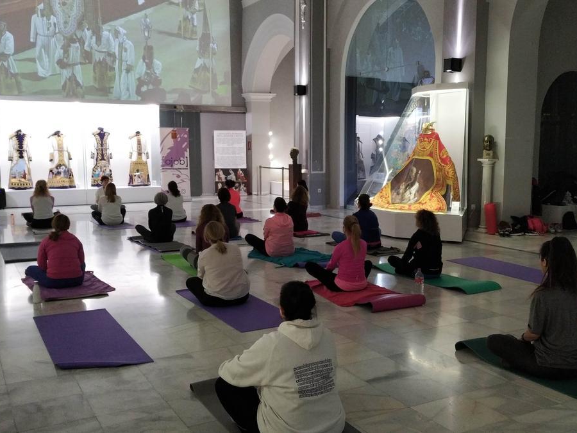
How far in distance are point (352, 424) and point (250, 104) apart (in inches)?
685

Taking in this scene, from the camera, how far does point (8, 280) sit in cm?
805

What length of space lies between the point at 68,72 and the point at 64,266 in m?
12.4

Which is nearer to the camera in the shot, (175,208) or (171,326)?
(171,326)

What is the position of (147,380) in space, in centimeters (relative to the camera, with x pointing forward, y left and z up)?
(457, 102, -119)

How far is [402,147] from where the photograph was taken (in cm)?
1145

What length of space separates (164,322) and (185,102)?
1452cm

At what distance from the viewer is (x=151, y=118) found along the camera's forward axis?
62.3ft

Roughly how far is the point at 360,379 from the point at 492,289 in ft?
11.0

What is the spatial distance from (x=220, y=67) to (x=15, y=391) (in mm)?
16945

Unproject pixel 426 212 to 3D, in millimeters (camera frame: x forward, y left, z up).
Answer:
(7327, -1644, 54)

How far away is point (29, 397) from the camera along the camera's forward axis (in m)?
4.30

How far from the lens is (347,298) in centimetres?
668

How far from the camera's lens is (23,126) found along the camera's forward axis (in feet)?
57.6

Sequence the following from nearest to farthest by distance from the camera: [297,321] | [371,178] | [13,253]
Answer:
[297,321] < [13,253] < [371,178]

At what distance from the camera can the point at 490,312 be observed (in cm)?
633

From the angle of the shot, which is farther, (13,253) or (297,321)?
(13,253)

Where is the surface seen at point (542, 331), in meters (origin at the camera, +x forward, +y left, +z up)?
(4.28, -1.79, -0.81)

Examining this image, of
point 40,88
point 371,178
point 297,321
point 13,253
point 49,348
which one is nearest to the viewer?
point 297,321

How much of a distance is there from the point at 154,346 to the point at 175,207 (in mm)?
7995

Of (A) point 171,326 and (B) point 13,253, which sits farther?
(B) point 13,253

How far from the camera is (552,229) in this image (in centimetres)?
1198

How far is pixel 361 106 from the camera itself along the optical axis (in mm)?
15459
